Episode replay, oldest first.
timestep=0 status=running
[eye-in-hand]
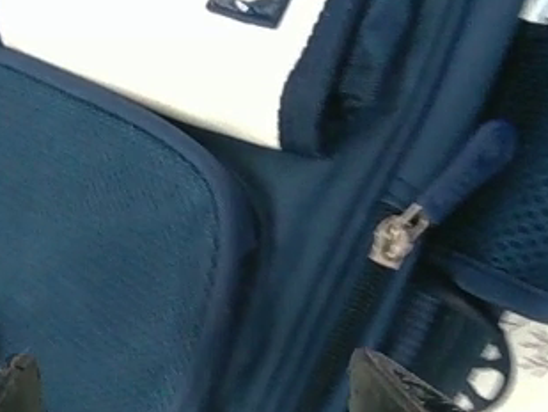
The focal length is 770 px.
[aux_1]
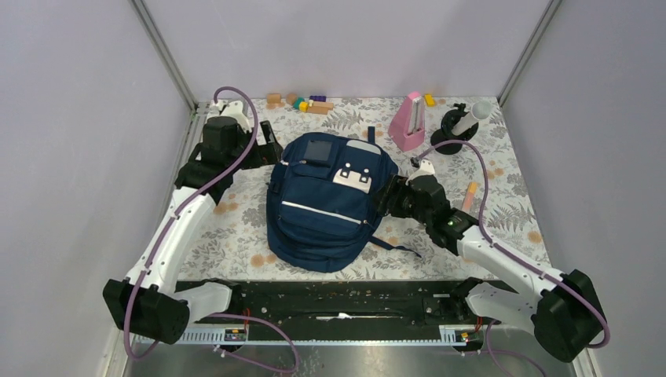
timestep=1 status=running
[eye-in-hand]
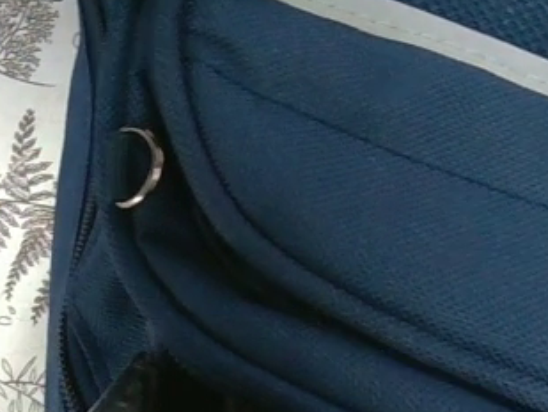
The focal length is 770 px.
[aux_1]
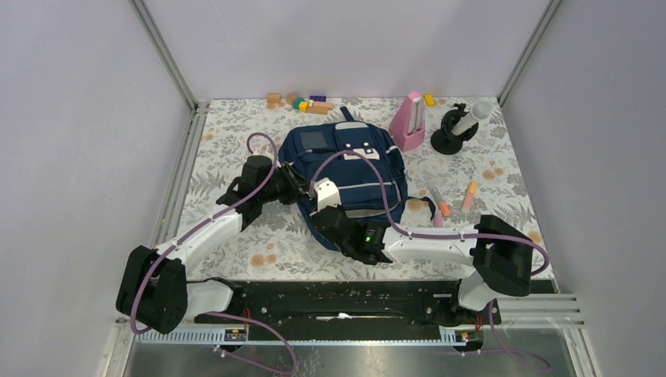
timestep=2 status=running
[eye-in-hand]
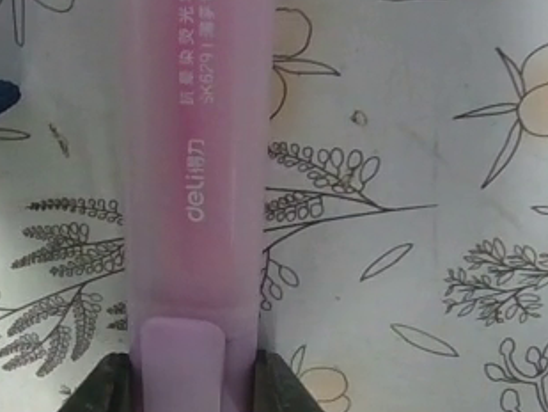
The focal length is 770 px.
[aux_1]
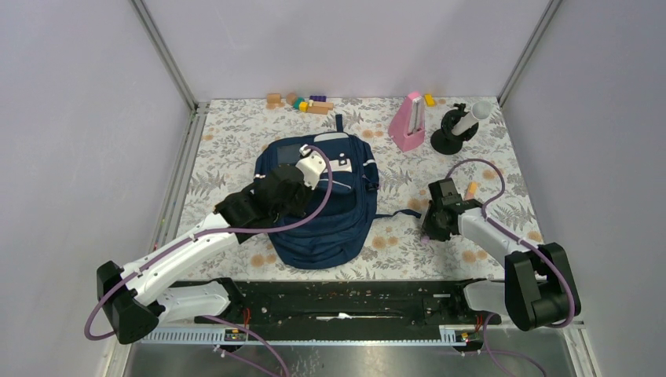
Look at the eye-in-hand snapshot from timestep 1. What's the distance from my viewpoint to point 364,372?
Around 12.4 cm.

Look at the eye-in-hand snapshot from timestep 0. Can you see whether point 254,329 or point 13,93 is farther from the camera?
Point 13,93 lies farther out.

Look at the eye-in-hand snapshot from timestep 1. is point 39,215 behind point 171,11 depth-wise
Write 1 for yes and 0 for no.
1

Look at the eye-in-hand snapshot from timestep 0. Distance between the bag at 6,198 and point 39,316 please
Roughly 4.0 cm in a straight line.

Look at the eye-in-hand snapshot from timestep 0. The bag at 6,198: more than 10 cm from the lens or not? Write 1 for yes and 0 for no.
1

